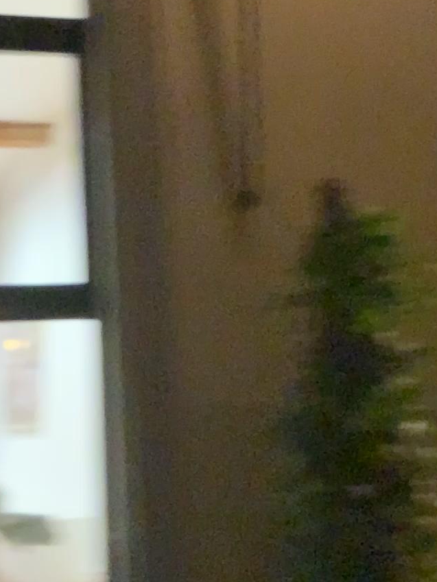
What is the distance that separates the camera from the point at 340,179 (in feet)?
11.1

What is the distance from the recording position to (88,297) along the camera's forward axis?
10.6 ft

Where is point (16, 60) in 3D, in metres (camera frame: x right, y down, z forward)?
(-0.60, -0.69, 3.27)

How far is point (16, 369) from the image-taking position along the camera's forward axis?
10.6 feet

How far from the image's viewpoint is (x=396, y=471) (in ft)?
9.54

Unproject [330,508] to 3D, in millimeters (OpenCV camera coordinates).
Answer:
(290, 559, 2916)

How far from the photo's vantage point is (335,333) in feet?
10.2

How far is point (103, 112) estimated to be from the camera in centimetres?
331

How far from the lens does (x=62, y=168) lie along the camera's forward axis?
10.6ft

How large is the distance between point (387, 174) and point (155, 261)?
2.55 ft

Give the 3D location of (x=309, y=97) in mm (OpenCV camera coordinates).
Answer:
(285, -607, 3419)

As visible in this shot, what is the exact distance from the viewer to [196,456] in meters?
3.21

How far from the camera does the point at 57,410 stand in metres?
3.27
